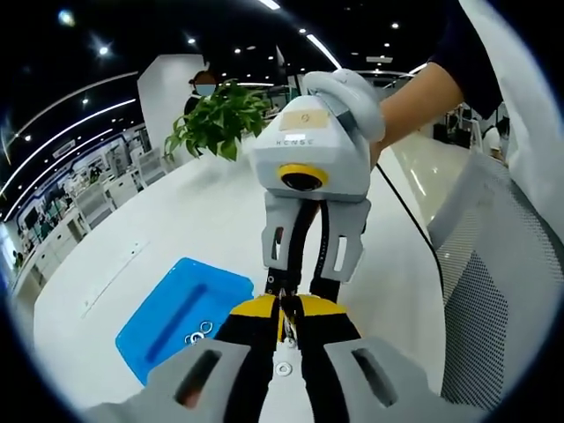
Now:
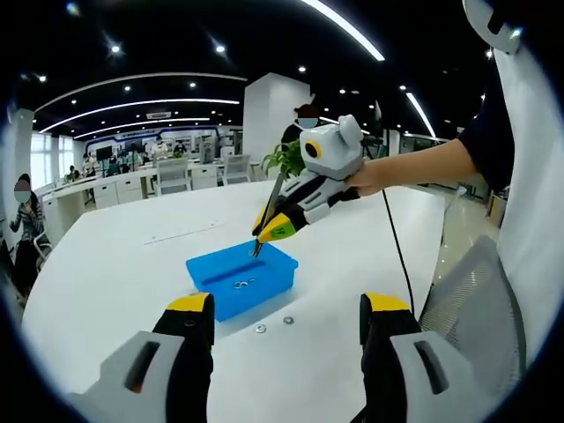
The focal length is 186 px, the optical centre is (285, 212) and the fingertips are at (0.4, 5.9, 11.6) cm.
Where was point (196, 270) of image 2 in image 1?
[130, 347]
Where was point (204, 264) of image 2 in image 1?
[134, 332]
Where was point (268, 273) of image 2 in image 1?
[218, 303]
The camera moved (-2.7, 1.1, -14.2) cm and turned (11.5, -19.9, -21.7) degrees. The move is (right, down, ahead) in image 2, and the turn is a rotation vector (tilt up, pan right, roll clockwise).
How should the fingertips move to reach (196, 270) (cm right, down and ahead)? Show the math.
Same point in image 1: (130, 347)
Lens distortion: too large to triangulate
Depth by eye ≈ 30.2 cm
Right of the camera ≈ -16.3 cm
Down from the camera ≈ 10.7 cm
Offset = (right, down, depth) - fingertips = (-16.3, 10.7, 30.2) - (0.4, 5.9, 11.6) = (-16.7, 4.8, 18.6) cm
Would closing now pinch that exact spot? no
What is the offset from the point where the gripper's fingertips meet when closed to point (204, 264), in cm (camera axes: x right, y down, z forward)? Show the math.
Same point in image 1: (134, 332)
Lens distortion: too large to triangulate
Depth by eye ≈ 31.2 cm
Right of the camera ≈ -15.1 cm
Down from the camera ≈ 9.7 cm
Offset = (right, down, depth) - fingertips = (-15.1, 9.7, 31.2) - (0.4, 5.9, 11.6) = (-15.5, 3.8, 19.6) cm
Would closing now pinch that exact spot? no
